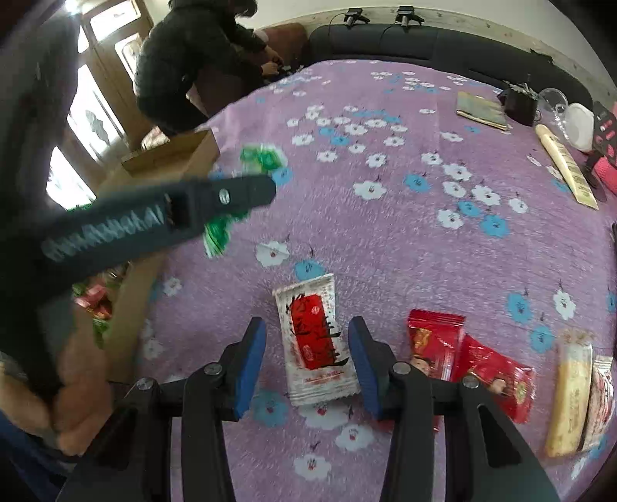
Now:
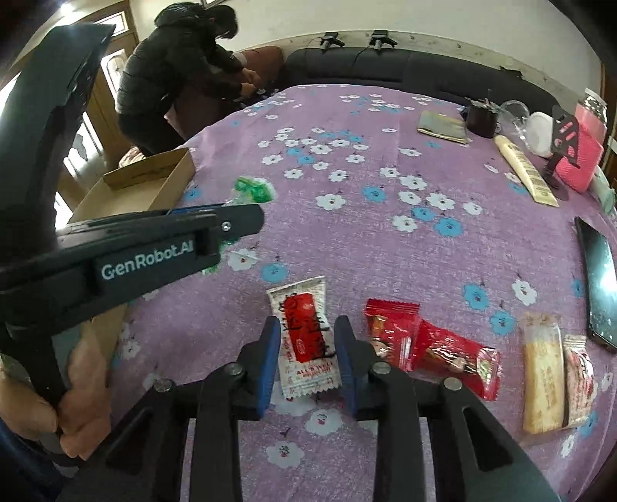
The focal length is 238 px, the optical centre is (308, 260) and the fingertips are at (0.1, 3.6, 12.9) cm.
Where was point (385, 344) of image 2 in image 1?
[427, 362]
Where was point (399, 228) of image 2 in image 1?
[444, 225]
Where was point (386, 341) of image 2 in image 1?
[428, 359]
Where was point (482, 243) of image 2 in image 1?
[527, 246]
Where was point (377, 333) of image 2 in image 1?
[419, 348]
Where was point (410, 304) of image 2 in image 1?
[454, 316]
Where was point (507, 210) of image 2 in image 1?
[551, 210]
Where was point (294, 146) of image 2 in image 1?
[326, 125]
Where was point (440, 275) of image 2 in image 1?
[485, 281]
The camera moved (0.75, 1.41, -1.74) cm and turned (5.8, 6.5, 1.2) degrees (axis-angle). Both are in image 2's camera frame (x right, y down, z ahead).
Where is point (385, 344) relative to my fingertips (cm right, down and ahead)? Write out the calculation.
Match in image 1: (427, 362)
Lens distortion: too large to triangulate
Depth ≈ 11.4 cm
Right of the camera ≈ 4.0 cm
Down from the camera ≈ 4.4 cm
From the fingertips = (right, down, depth) - fingertips = (4.0, 4.4, 11.4) - (0.1, 3.6, 12.9) = (3.9, 0.8, -1.5) cm
Between the fingers? maybe
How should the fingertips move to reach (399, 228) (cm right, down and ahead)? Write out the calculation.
Match in image 1: (444, 225)
Lens distortion: too large to triangulate
Depth ≈ 18.1 cm
Right of the camera ≈ 7.4 cm
Down from the camera ≈ -2.6 cm
From the fingertips = (right, down, depth) - fingertips = (7.4, -2.6, 18.1) - (0.1, 3.6, 12.9) = (7.3, -6.2, 5.2) cm
Between the fingers? no
